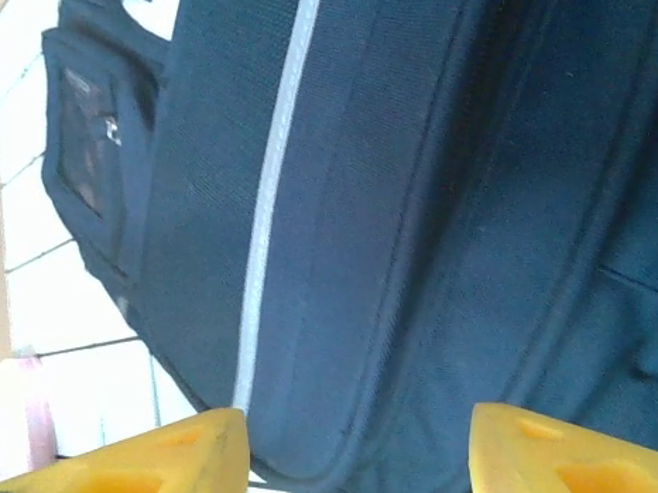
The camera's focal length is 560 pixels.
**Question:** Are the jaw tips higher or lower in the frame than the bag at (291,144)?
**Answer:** lower

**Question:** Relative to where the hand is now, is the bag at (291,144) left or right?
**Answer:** left

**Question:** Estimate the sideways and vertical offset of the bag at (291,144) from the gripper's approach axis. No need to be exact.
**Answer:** left: 0.02 m; up: 0.02 m

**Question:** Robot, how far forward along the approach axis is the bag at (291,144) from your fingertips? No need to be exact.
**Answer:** approximately 0.09 m

